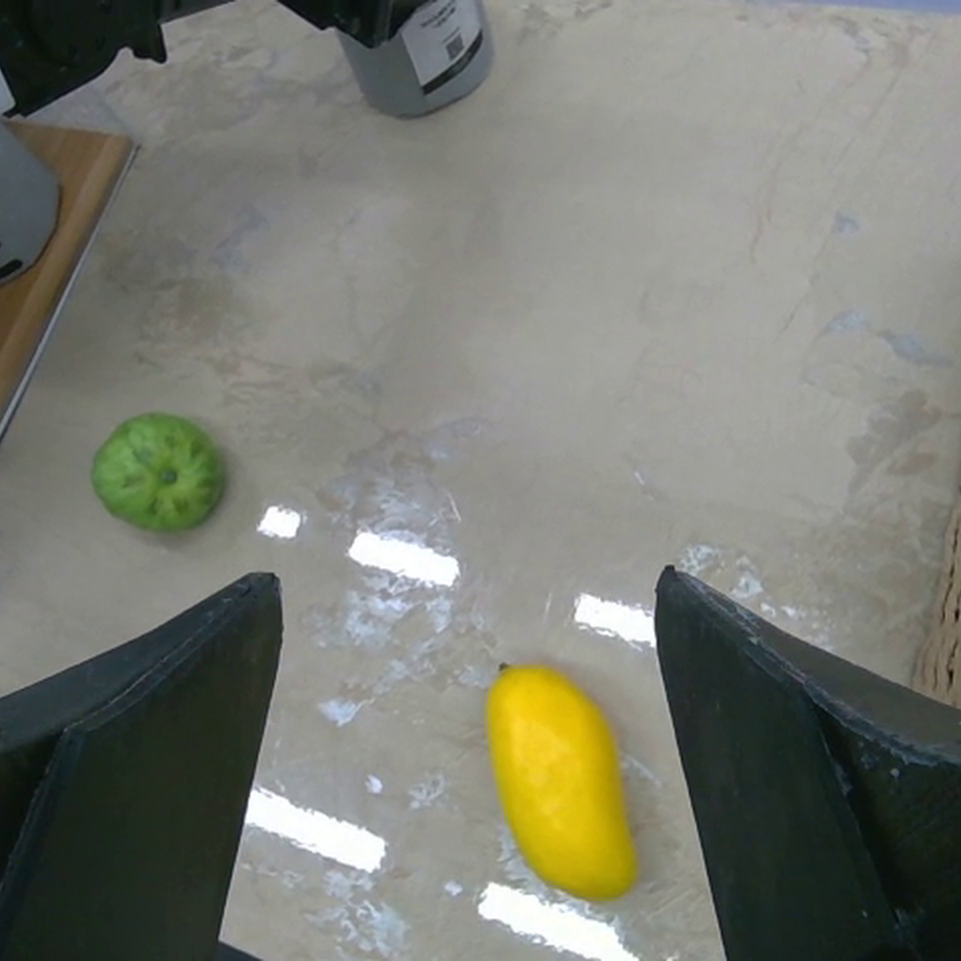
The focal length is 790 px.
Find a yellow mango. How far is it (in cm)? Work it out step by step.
Location: (557, 765)
Opposite edges: (539, 667), (579, 896)
Size in the image = √((579 − 539)² + (896 − 667)²) = 232 px
Physical size ≈ 11.1 cm
Distance from the camera = focal length × physical size / size in the image = 790 × 11.1 / 232 = 37.8 cm
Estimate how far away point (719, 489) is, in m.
0.464
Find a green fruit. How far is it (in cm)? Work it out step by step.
Location: (161, 469)
Opposite edges: (93, 471), (223, 471)
Size in the image = 223 − 93 = 130 px
Physical size ≈ 7.5 cm
Distance from the camera = focal length × physical size / size in the image = 790 × 7.5 / 130 = 45.6 cm
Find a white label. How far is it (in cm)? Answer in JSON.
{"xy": [441, 31], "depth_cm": 52.5}
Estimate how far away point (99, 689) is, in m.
0.089
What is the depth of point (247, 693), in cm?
12.7
